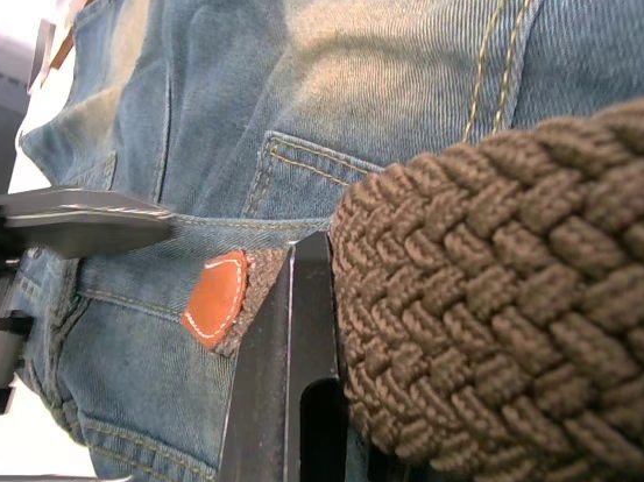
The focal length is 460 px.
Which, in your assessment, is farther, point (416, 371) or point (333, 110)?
point (333, 110)

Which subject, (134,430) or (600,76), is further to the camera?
(134,430)

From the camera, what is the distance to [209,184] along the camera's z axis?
0.602 feet

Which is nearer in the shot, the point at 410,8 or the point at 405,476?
the point at 405,476

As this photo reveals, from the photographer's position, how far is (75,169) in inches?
14.15

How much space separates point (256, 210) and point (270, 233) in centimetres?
1.8

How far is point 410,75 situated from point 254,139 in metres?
0.066

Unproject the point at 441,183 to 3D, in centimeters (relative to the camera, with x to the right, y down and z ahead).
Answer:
(1.6, -0.8, 6.2)

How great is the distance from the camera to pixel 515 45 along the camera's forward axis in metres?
0.097

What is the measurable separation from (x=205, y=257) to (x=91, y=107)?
0.800 ft

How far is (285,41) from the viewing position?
6.68 inches

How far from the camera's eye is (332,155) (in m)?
0.132

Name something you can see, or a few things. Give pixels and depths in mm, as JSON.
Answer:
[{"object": "braided strap", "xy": [515, 312], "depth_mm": 54}]

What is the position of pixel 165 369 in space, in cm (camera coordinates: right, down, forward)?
(-5.2, 4.3, 15.3)

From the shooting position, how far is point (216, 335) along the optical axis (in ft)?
0.404

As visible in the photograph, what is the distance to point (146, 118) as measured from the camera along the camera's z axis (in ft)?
0.817

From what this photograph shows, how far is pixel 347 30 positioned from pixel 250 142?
0.051 metres

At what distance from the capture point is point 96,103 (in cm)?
33.0
